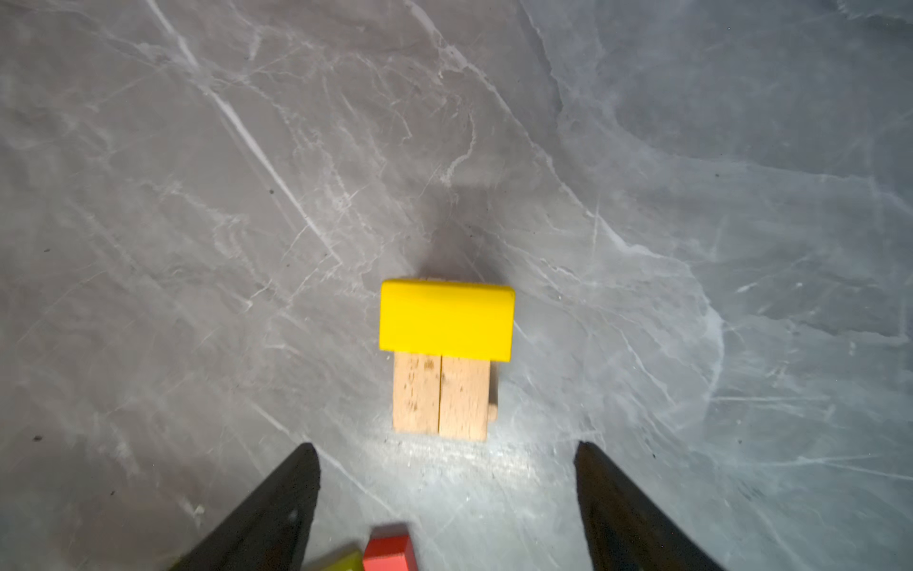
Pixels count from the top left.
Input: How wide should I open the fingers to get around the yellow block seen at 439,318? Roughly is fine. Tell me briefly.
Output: About 3 cm across.
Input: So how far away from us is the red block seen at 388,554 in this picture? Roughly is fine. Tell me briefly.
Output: Maybe 21 cm.
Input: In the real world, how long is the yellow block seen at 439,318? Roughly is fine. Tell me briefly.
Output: Around 6 cm long.
